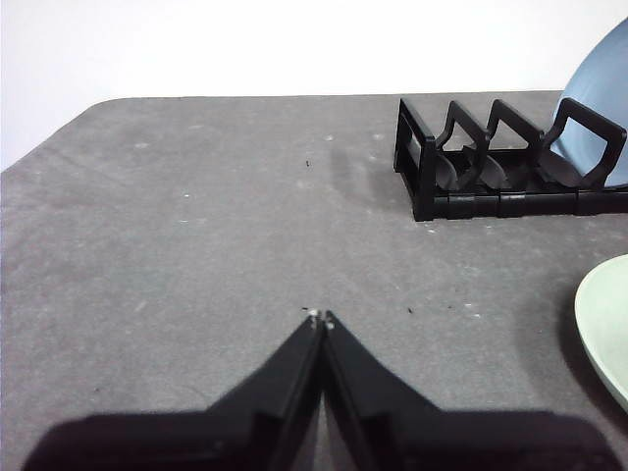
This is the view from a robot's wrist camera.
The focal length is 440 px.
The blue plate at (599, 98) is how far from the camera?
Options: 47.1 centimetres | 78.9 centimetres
47.1 centimetres
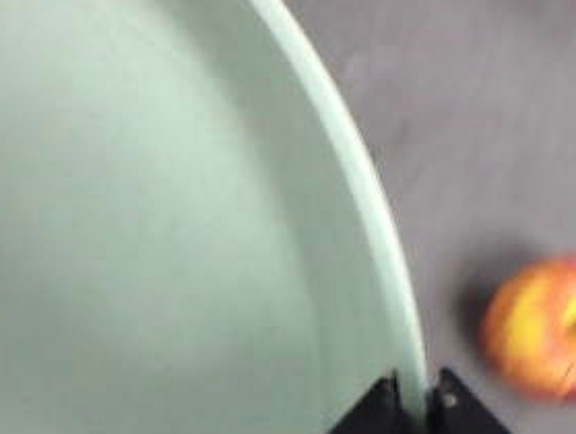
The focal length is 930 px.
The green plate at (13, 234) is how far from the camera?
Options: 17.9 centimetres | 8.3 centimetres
17.9 centimetres
